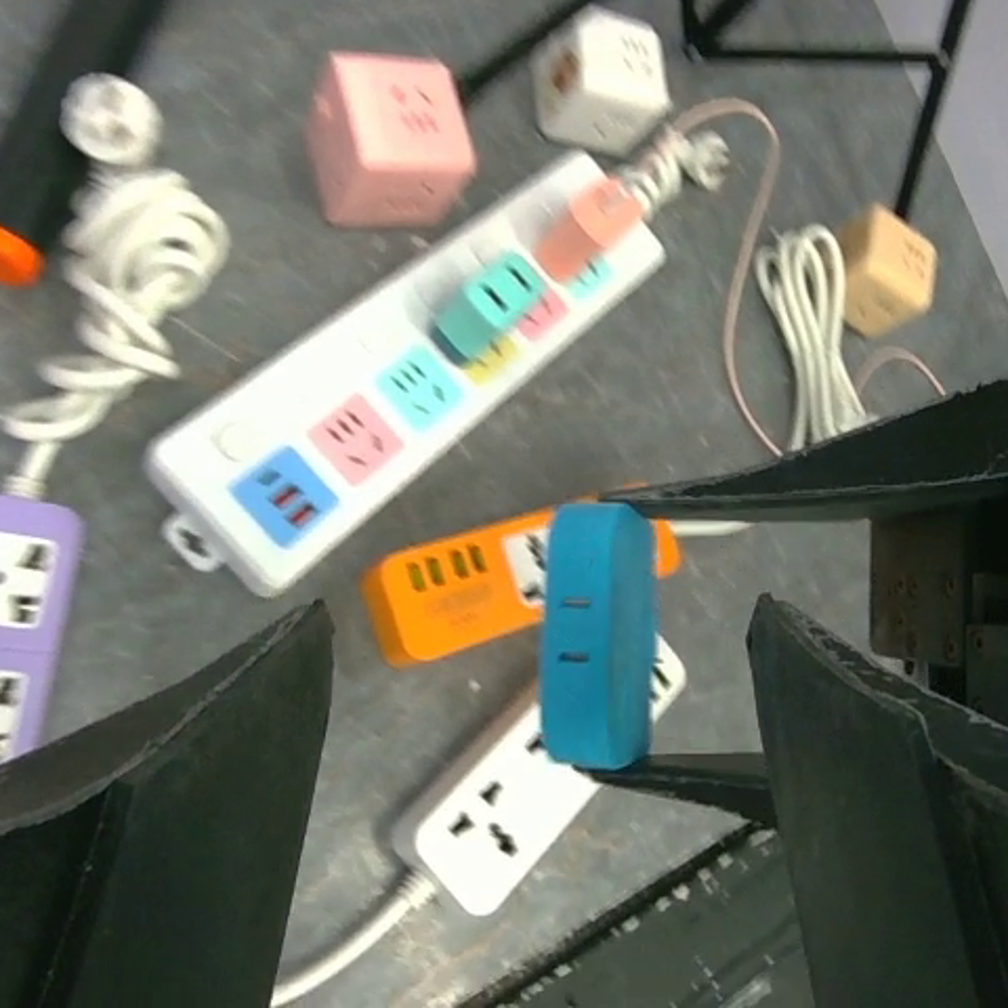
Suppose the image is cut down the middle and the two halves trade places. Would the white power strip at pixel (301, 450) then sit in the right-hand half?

Yes.

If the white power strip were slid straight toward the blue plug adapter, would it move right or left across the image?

Right.

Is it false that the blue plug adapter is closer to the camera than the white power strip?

No.

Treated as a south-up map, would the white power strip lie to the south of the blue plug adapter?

Yes.

